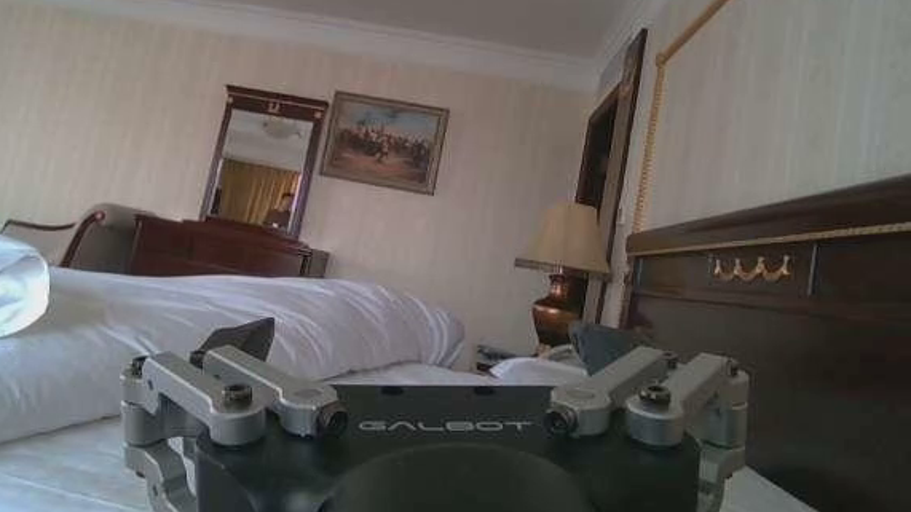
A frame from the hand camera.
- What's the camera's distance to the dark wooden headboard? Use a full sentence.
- The depth at the dark wooden headboard is 1.23 metres.
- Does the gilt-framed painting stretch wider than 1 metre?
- No.
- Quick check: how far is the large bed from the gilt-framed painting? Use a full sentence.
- In the real scene, the large bed and the gilt-framed painting are separated by 3.69 metres, point to point.
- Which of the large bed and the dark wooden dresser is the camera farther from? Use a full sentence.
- As for the large bed and the dark wooden dresser, the farther away is the dark wooden dresser.
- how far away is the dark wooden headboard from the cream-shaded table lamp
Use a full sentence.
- A string stretched from the cream-shaded table lamp to the dark wooden headboard would measure 1.47 metres.
